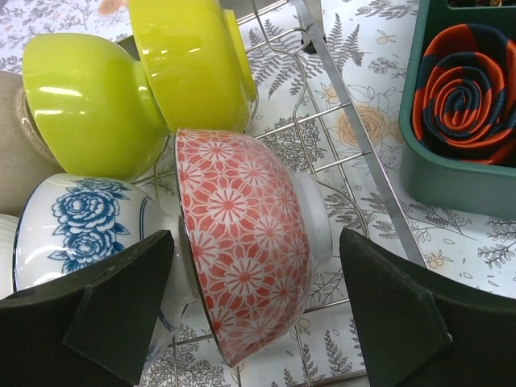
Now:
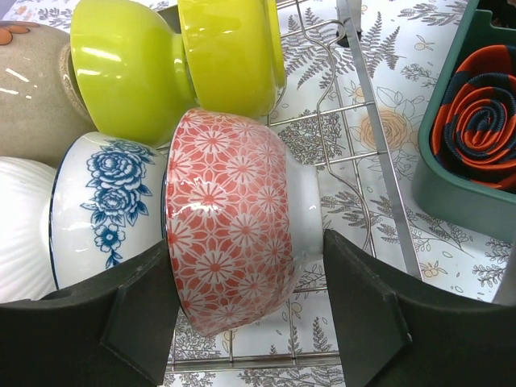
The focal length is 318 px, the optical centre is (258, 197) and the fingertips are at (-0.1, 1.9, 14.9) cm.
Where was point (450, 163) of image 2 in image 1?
[436, 146]
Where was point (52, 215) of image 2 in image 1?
[16, 272]
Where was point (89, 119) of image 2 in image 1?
[55, 161]
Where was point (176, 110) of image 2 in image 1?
[148, 140]
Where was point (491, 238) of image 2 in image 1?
[489, 217]
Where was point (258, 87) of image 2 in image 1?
[229, 104]
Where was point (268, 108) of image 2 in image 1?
[244, 123]
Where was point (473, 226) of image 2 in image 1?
[470, 207]
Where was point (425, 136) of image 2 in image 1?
[406, 123]
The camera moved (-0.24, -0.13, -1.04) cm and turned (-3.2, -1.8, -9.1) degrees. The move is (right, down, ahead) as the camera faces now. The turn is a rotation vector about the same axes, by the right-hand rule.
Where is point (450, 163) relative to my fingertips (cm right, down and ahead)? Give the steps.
In image 1: (436, 146)
Lens distortion: small
Corrected for the turn = (436, 146) rotated by (3.2, 1.8, 9.1) degrees = (458, 157)
Shift in x = 458 - 450 = 8 px, too small to triangulate
Estimated depth ≈ 19.1 cm
Right of the camera ≈ 11.7 cm
Down from the camera ≈ -2.1 cm
From the fingertips = (right, down, depth) - fingertips = (11.7, -2.1, 19.1) - (-0.1, 1.9, 14.9) = (11.8, -4.0, 4.2) cm
Would the fingertips close on that exact spot? no
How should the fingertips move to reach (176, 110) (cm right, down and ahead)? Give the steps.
In image 1: (148, 140)
Lens distortion: small
Corrected for the turn = (148, 140) rotated by (3.2, 1.8, 9.1) degrees = (169, 106)
Shift in x = 169 - 176 = -7 px, too small to triangulate
Estimated depth ≈ 22.3 cm
Right of the camera = (x - centre x) * depth / focal length = (176 - 258) * 22.3 / 318 = -5.8 cm
Down from the camera = (y - centre y) * depth / focal length = (110 - 197) * 22.3 / 318 = -6.1 cm
From the fingertips = (right, down, depth) - fingertips = (-5.8, -6.1, 22.3) - (-0.1, 1.9, 14.9) = (-5.7, -8.0, 7.4) cm
Would the fingertips close on that exact spot? no
